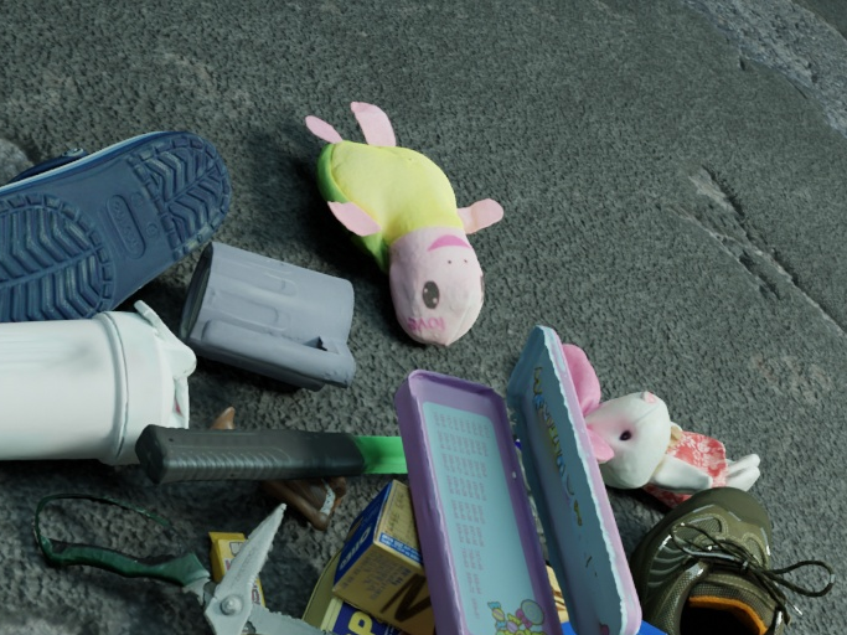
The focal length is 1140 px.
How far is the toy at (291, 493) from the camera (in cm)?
75.7
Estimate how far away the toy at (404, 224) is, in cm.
94.7
